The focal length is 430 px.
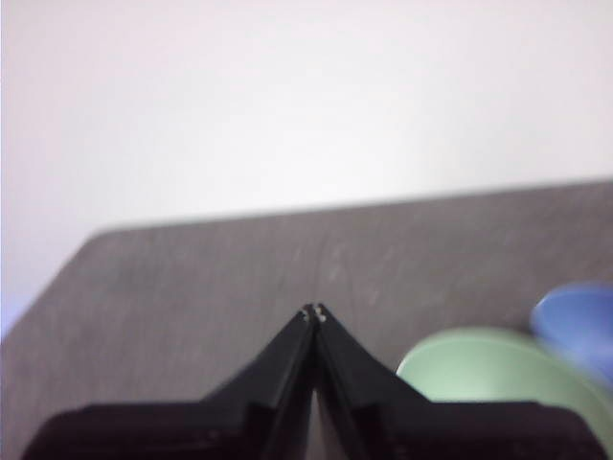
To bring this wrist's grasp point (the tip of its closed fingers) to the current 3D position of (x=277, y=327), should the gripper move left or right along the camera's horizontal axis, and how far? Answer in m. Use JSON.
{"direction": "left", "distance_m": 0.045}

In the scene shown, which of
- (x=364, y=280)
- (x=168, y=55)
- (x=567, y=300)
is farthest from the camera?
(x=168, y=55)

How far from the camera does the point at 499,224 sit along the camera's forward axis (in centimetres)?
76.7

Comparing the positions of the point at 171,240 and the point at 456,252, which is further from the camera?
the point at 171,240

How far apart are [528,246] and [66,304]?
0.69 meters

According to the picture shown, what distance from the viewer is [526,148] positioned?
35.11 inches

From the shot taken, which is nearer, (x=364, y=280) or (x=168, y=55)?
(x=364, y=280)

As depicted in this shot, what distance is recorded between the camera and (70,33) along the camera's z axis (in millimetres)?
699

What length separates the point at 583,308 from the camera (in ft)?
1.45

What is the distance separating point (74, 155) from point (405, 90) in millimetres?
612

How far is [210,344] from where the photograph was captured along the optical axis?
519 millimetres

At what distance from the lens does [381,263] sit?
0.67 meters

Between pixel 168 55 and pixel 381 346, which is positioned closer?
pixel 381 346

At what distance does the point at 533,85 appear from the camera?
832 millimetres

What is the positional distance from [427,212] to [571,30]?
413 millimetres

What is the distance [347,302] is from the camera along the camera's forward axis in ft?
1.90

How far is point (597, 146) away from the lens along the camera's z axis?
91.1 cm

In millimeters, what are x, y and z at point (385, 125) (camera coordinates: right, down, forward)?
(137, -202, 833)

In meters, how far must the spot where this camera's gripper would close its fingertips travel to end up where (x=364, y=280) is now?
0.50

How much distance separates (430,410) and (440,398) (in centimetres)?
35.6

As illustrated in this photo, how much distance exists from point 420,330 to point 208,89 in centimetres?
53.9

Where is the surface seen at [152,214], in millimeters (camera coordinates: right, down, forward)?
(-313, -32, 848)

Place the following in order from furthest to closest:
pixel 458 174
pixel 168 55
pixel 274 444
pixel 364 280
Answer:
1. pixel 458 174
2. pixel 168 55
3. pixel 364 280
4. pixel 274 444

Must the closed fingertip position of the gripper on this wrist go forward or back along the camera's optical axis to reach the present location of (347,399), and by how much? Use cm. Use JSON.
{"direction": "back", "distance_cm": 5.3}

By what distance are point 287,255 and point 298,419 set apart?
2.012 ft

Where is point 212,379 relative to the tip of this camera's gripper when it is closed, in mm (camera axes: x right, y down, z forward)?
(-108, 131, 332)

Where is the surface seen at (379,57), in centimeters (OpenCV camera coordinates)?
(11.7, -30.8, 77.3)
